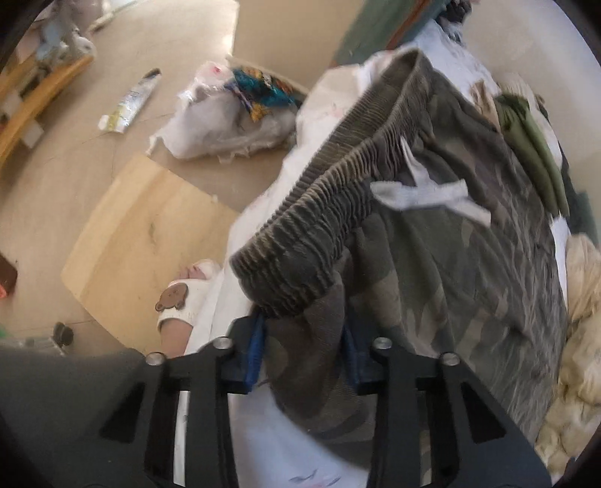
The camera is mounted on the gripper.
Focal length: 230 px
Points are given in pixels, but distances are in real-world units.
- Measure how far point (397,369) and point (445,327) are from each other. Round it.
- 4 inches
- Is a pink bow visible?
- no
